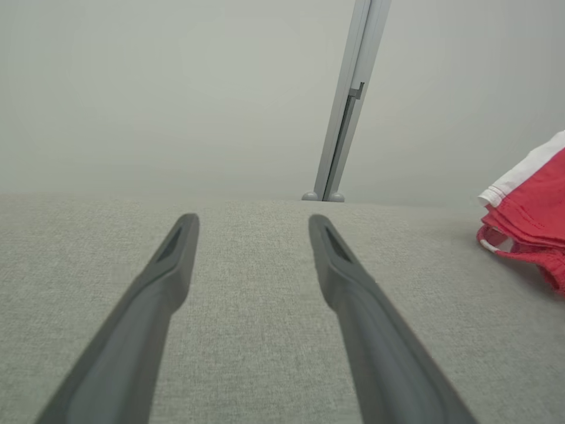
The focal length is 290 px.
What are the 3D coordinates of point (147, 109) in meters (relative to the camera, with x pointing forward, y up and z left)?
(0.573, 0.212, 0.280)

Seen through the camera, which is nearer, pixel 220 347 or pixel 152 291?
pixel 152 291

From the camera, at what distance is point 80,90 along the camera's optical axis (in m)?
0.536

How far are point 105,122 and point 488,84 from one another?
2.747 feet

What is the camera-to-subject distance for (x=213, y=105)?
1.931ft

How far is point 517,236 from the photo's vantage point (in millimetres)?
299

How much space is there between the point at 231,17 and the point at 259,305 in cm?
52.7

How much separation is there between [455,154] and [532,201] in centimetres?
47.7

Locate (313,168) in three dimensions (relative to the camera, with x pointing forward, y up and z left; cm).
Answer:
(69.6, 10.5, -7.4)

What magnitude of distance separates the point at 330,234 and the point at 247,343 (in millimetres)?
136

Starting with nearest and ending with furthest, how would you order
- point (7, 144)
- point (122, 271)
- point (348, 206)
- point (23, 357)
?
point (23, 357)
point (122, 271)
point (348, 206)
point (7, 144)

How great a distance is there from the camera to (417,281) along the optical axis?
0.274 m

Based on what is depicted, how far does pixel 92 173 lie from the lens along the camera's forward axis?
62.4 cm

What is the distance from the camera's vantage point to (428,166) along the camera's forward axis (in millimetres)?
742

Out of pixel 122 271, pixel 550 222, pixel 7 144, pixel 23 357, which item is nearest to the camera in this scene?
pixel 23 357

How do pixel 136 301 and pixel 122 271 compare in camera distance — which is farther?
pixel 122 271

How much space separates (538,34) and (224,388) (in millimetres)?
869

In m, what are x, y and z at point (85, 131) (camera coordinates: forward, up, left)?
(0.576, 0.171, 0.420)

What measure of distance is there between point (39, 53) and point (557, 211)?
814mm

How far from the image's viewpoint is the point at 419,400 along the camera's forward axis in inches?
2.06

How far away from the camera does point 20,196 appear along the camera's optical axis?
1.087 ft

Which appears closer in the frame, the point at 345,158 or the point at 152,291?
the point at 152,291

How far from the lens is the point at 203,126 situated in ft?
1.991
